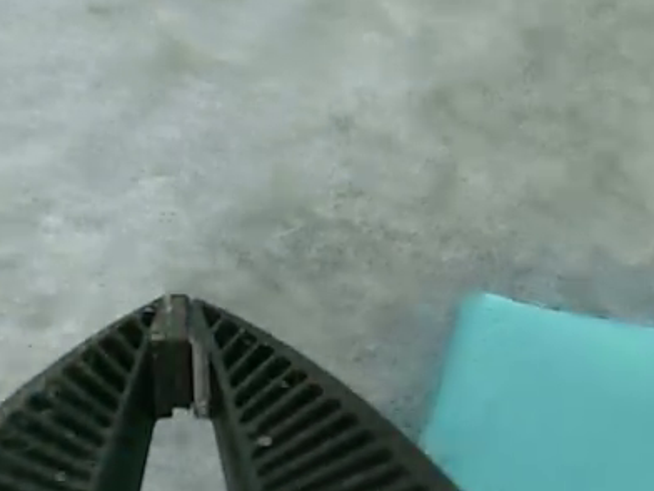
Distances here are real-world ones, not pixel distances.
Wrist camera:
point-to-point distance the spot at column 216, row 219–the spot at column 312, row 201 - 17 millimetres.
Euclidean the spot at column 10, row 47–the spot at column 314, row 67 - 50 millimetres.
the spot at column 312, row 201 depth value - 131 millimetres.
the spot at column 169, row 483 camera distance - 139 millimetres.
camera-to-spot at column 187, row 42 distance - 120 millimetres.
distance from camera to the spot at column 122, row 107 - 121 millimetres.
